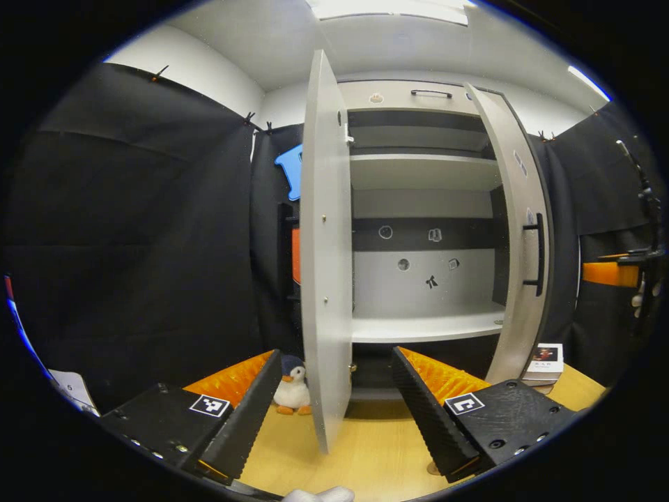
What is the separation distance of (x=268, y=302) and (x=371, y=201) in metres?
0.743

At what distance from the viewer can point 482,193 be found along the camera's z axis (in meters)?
0.635

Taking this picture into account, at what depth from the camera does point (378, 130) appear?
55.1 cm

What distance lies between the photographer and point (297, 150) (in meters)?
1.056

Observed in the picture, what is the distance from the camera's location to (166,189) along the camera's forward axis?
1.979ft

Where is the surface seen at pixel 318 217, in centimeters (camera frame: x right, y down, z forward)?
(-1.6, -3.7, 21.8)

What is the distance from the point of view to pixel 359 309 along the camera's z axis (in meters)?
0.714

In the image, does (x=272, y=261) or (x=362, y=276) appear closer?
(x=362, y=276)

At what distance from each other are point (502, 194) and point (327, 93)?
61.4 cm

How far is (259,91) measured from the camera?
5.091 ft

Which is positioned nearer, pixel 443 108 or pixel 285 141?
pixel 443 108

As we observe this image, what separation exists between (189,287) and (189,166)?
0.533 meters

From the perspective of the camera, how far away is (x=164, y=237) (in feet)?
2.012

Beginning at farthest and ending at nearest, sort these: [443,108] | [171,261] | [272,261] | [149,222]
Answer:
1. [272,261]
2. [171,261]
3. [149,222]
4. [443,108]

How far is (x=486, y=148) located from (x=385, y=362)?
90.3 centimetres

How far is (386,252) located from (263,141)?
994 mm

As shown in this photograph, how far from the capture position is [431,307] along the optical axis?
67.1 centimetres

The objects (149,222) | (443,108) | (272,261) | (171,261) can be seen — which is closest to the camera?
(443,108)

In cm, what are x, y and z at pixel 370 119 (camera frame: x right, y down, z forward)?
(9.5, -39.9, 49.4)

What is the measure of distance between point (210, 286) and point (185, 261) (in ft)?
0.552

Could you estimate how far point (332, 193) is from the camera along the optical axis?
0.280 metres

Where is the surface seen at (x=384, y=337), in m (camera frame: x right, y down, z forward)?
(0.114, 0.223, 0.465)

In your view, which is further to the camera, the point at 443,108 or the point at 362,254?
the point at 362,254
